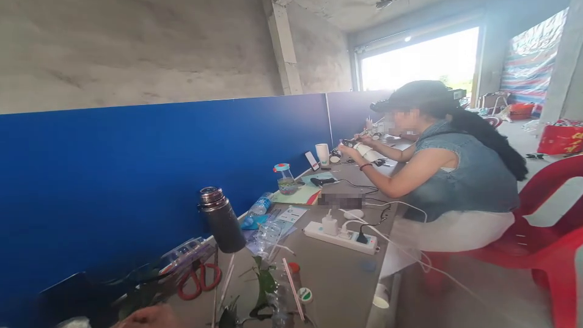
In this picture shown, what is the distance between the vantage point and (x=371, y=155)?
37.30 inches

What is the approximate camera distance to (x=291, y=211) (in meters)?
0.774

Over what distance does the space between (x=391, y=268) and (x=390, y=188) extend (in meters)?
0.848

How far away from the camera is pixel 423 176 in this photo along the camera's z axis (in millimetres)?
722

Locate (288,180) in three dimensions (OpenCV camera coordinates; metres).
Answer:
(-0.017, 0.104, 0.920)

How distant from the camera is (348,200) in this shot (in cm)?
81.1

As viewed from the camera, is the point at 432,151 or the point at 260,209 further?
the point at 260,209

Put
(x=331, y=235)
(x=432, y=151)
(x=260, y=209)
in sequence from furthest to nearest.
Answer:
1. (x=260, y=209)
2. (x=432, y=151)
3. (x=331, y=235)

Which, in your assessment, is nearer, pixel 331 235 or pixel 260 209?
pixel 331 235

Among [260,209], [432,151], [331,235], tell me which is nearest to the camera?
[331,235]

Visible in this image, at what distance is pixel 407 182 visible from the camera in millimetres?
746

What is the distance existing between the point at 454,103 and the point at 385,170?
48.8 centimetres

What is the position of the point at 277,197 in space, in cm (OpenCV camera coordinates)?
(-7.0, 20.5, 90.6)

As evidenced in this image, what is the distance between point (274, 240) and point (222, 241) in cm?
15.3

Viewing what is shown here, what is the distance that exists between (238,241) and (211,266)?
104mm

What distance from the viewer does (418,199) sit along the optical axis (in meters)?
0.844

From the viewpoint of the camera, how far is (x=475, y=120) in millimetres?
734

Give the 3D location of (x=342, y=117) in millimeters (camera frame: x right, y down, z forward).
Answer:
(421, -523, 1629)

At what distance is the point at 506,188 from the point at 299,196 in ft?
2.379

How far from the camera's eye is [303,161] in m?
1.181

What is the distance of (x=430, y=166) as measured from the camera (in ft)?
2.288

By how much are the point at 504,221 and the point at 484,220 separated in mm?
107
